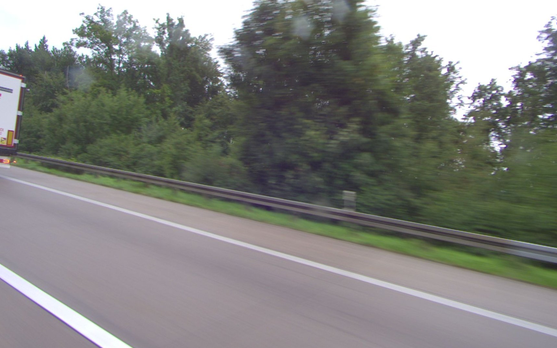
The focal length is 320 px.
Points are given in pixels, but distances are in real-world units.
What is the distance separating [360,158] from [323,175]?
5.71ft

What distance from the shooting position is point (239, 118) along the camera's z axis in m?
17.4

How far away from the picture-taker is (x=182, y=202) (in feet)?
39.6

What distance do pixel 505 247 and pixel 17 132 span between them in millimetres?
16048

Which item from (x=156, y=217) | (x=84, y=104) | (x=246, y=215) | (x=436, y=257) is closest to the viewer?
(x=436, y=257)

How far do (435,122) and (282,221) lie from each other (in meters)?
26.6

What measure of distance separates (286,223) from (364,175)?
187 inches

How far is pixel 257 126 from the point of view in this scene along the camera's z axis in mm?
15384

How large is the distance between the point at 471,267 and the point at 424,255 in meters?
0.99

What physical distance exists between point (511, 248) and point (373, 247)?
9.81ft

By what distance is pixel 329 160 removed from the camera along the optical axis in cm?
1292

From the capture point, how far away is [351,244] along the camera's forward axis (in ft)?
26.8

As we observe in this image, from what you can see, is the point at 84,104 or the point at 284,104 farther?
the point at 84,104

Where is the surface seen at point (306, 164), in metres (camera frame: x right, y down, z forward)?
(1.17, -0.38, 13.44)

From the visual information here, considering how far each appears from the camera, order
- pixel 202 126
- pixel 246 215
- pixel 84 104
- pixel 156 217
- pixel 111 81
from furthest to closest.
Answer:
1. pixel 111 81
2. pixel 84 104
3. pixel 202 126
4. pixel 246 215
5. pixel 156 217

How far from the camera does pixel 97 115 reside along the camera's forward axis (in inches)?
1097

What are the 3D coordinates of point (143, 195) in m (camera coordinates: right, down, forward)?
(-5.54, 0.84, 13.21)

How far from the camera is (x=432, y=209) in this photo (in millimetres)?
10791

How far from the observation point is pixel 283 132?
13.9m

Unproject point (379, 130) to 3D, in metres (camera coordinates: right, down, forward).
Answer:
(4.49, -1.88, 14.24)

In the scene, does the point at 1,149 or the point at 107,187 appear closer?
the point at 1,149

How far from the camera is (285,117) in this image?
14.0 metres
